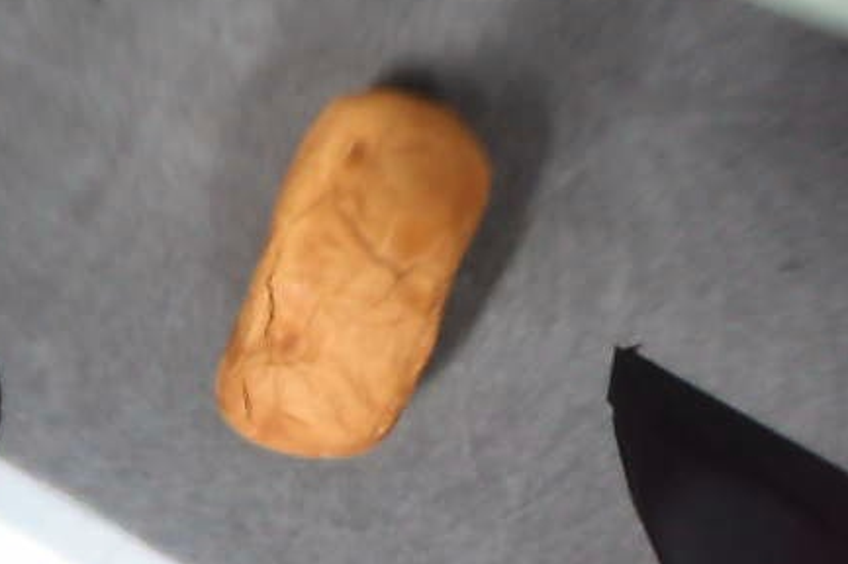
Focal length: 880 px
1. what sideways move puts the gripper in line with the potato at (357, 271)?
Should be 0.011 metres right.
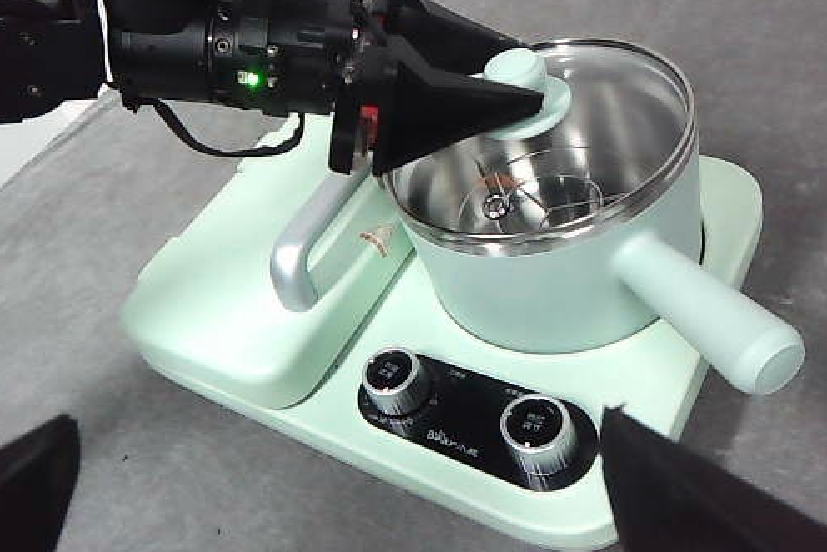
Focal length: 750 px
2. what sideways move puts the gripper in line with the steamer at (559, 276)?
Should be 0.104 metres right.
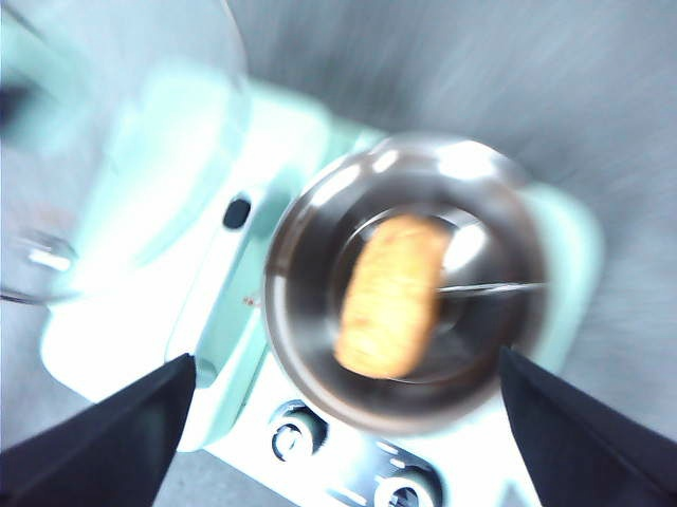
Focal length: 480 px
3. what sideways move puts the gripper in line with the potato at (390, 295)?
Should be 0.023 metres right.
